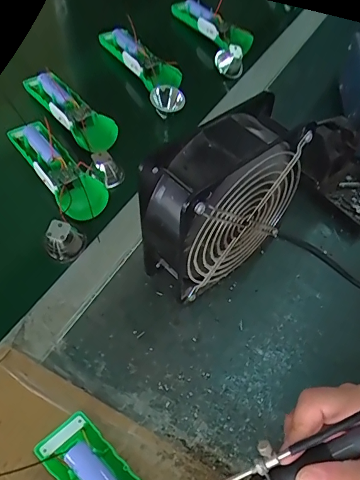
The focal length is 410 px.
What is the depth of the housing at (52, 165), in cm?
45.2
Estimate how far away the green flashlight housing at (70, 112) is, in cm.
48.4
